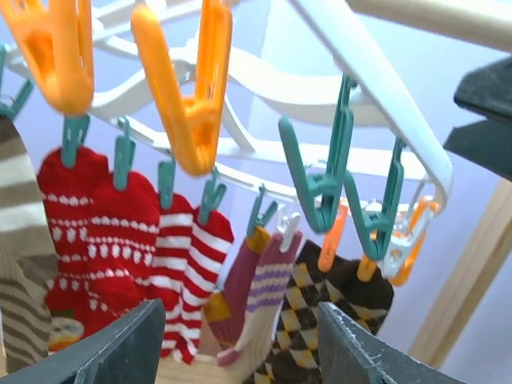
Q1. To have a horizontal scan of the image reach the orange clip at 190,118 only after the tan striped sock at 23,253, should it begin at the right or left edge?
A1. Left

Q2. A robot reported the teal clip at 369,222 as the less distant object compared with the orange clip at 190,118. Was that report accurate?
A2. No

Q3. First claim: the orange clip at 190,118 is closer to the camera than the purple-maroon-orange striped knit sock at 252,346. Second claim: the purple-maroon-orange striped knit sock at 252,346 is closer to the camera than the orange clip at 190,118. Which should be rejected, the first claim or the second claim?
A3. The second claim

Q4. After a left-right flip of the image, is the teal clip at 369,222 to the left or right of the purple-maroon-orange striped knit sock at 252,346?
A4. Left

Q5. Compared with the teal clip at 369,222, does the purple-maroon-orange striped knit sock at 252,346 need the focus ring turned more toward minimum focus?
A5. No

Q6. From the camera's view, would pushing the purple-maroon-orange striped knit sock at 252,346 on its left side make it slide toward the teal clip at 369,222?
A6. Yes

